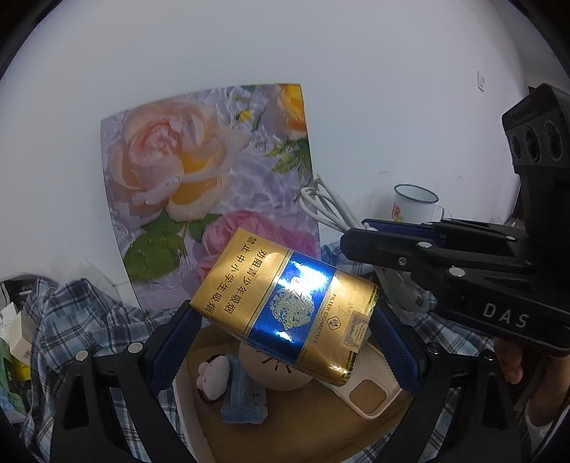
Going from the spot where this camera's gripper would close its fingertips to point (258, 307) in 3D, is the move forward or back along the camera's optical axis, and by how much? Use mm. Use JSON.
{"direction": "back", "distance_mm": 33}

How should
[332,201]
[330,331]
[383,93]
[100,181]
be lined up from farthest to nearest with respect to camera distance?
[383,93]
[100,181]
[332,201]
[330,331]

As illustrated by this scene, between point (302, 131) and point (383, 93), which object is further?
point (383, 93)

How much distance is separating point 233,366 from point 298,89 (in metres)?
0.360

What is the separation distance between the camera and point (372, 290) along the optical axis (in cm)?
10.7

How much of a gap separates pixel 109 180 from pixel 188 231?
0.461 ft

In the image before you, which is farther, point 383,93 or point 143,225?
point 383,93

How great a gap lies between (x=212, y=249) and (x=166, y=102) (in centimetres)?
21.6

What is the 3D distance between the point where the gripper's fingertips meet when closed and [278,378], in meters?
0.096

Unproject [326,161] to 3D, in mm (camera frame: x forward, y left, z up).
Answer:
(404, -80, 153)

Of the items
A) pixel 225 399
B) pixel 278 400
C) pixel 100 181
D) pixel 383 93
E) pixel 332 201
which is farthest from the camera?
pixel 383 93

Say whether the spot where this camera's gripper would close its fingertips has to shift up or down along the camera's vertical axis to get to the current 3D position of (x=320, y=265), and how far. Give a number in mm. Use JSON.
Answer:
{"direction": "up", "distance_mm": 22}

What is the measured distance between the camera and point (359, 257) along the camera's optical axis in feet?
0.385

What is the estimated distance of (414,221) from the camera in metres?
0.401

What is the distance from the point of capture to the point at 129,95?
207 millimetres

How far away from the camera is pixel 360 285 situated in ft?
0.355

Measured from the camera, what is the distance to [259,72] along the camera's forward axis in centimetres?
27.3

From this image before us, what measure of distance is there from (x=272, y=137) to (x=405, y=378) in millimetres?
294

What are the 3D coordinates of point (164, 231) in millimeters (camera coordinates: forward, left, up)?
(260, 161, 11)

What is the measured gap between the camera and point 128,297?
1.009 feet

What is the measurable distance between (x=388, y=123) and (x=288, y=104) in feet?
0.934

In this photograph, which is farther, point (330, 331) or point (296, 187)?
point (296, 187)

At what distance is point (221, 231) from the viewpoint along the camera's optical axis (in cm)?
28.5

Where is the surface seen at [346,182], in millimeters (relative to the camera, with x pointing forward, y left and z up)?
(445, -130, 124)

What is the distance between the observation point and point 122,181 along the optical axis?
22.5 centimetres

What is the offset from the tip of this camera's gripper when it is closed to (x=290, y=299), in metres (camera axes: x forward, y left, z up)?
(-0.030, -0.003, 0.007)

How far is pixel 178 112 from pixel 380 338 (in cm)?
31.5
